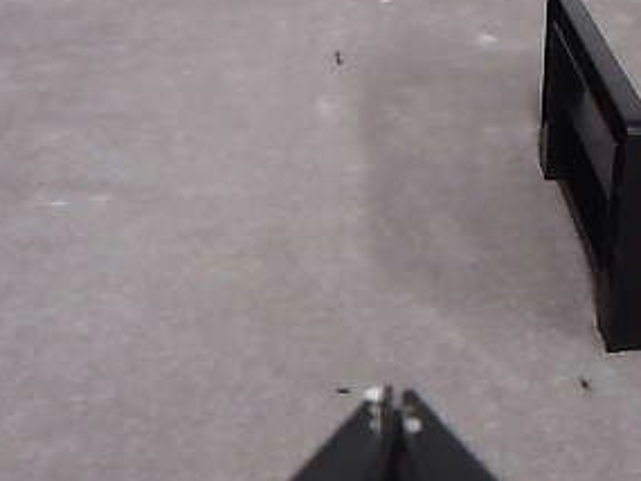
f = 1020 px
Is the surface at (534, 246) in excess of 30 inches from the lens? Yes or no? No.
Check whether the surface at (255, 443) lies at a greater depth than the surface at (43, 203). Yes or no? No.
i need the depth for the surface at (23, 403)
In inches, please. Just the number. 12.5
